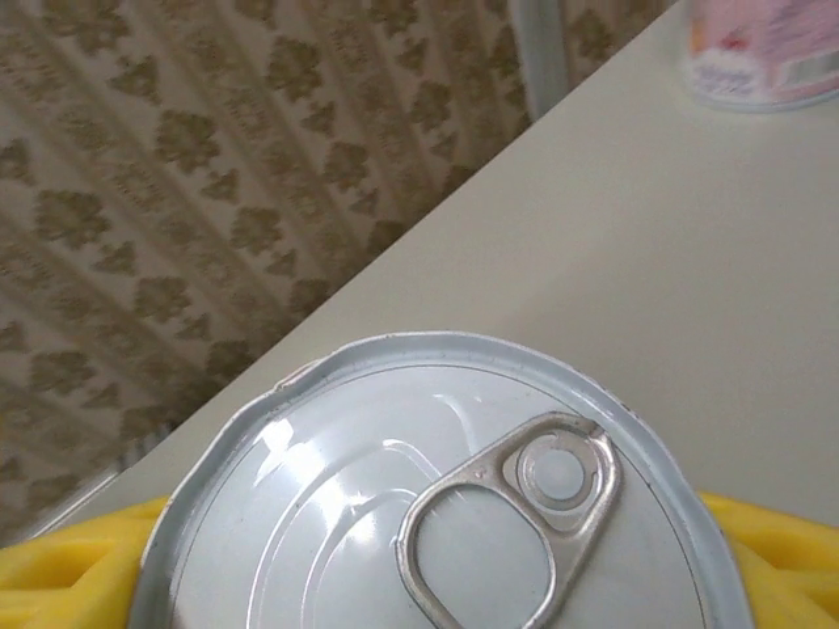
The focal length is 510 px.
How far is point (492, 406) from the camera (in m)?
0.071
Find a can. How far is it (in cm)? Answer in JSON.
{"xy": [433, 478], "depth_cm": 6.6}
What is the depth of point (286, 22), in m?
0.528
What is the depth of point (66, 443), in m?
0.642
